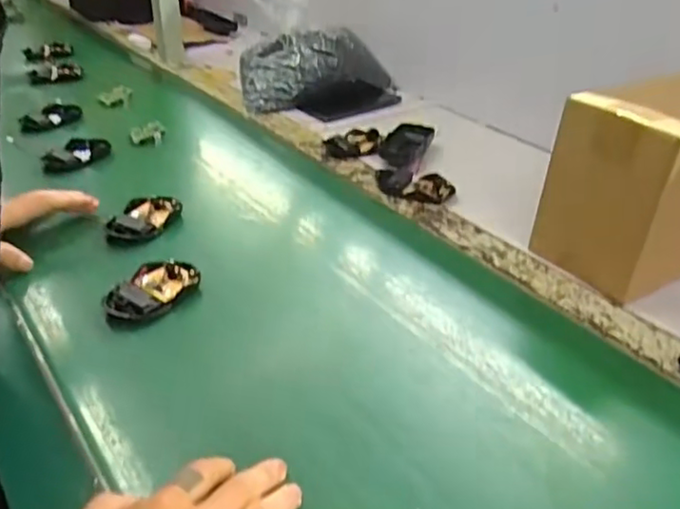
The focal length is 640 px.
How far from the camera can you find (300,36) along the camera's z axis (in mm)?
1033

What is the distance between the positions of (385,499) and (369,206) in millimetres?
396

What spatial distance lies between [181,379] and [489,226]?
419mm

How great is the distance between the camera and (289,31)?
1049mm

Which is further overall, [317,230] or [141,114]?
[141,114]

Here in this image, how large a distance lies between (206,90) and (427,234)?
22.43 inches

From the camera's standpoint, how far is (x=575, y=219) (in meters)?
0.612

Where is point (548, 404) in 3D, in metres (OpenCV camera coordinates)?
(0.157, 0.113, 0.488)

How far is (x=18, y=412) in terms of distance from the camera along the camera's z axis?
458 millimetres

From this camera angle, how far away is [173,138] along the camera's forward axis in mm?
931

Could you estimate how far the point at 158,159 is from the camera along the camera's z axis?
881 mm

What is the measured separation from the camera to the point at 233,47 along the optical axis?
135.3 cm

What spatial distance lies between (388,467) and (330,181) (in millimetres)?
439

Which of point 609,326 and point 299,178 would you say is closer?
point 609,326

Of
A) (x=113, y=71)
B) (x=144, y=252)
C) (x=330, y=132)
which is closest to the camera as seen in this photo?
(x=144, y=252)

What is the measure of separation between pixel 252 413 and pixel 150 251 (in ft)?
0.893

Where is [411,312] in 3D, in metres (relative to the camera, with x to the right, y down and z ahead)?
(0.064, 0.053, 0.582)

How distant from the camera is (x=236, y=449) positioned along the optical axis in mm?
450

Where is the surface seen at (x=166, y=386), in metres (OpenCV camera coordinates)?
(-0.137, 0.105, 0.500)

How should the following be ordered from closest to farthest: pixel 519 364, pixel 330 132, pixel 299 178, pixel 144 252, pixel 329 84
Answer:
pixel 519 364 < pixel 144 252 < pixel 299 178 < pixel 330 132 < pixel 329 84

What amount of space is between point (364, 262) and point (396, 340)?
122mm

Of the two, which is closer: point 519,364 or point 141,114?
point 519,364

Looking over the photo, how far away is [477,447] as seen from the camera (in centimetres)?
45.7
